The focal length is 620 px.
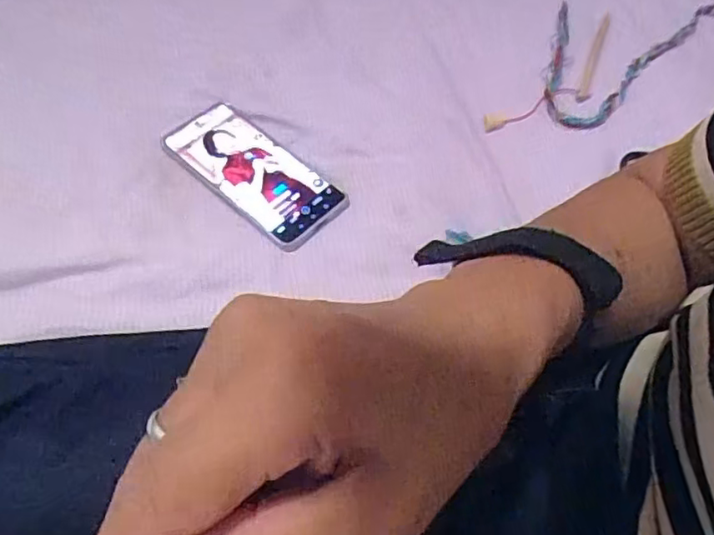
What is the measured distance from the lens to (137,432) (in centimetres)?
33.9

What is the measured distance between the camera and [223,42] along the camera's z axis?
65.6cm

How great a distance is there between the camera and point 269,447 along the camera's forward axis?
0.131 metres

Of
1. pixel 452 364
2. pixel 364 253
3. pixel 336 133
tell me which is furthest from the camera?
pixel 336 133

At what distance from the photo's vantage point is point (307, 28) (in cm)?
69.2

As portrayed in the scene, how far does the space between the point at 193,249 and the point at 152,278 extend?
0.039 metres

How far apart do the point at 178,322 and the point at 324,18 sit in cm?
41.3

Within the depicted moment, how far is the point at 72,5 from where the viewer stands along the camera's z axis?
0.627 m

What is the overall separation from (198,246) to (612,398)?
328 mm

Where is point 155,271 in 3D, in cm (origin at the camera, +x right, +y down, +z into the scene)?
(-15.5, 0.3, 47.8)

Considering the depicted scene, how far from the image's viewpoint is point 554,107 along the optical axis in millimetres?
610

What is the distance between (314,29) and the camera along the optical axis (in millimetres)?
689

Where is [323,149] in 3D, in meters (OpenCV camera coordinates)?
(-0.031, -0.107, 0.561)

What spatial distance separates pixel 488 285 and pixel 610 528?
0.479 feet

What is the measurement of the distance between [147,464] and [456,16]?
30.72 inches

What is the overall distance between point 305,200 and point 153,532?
1.375ft

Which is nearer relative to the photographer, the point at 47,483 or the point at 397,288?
the point at 47,483

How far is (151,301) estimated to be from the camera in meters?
0.469

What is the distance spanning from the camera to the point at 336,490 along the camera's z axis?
0.147 meters

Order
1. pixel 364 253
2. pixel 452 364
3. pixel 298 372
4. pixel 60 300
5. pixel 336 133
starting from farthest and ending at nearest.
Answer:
pixel 336 133 → pixel 364 253 → pixel 60 300 → pixel 452 364 → pixel 298 372

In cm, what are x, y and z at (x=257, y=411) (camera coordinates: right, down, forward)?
(-2.1, 3.0, 13.1)

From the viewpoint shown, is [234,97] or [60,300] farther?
[234,97]

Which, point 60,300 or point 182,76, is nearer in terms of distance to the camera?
point 60,300
